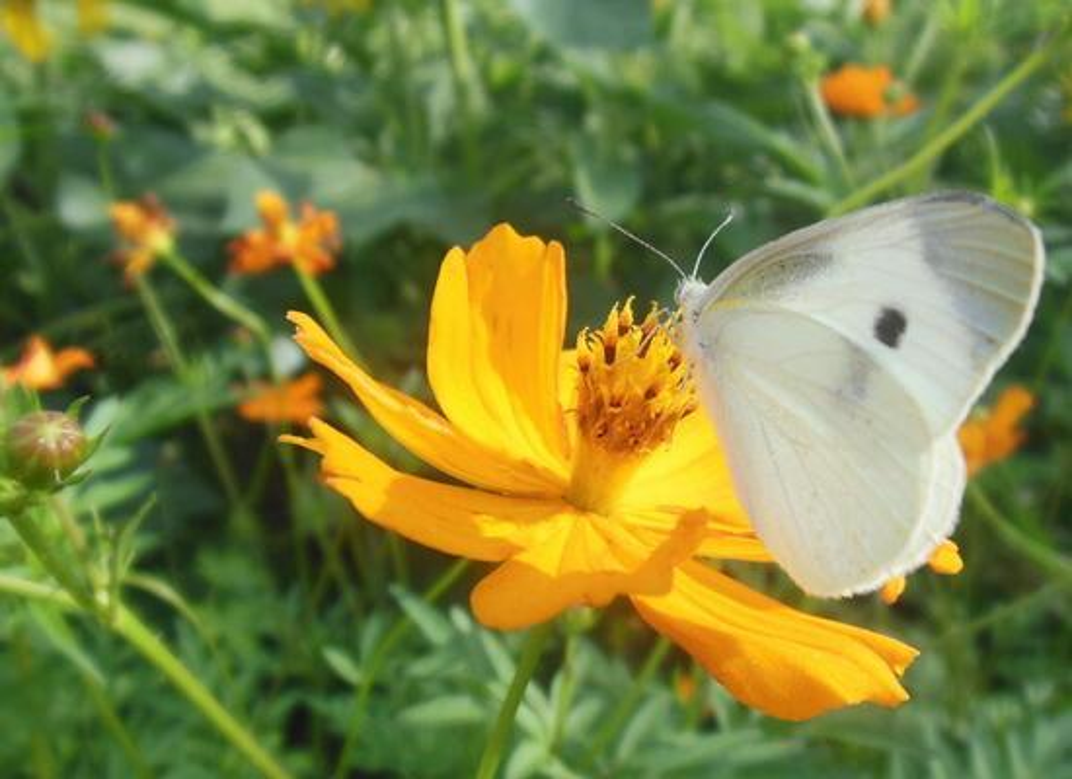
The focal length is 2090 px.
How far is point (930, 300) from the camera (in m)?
0.152
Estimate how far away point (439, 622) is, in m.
0.182
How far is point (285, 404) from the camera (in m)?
0.233
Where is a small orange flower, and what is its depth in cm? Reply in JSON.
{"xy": [587, 482], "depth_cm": 16.7}
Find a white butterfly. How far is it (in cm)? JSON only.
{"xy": [860, 376], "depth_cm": 15.8}
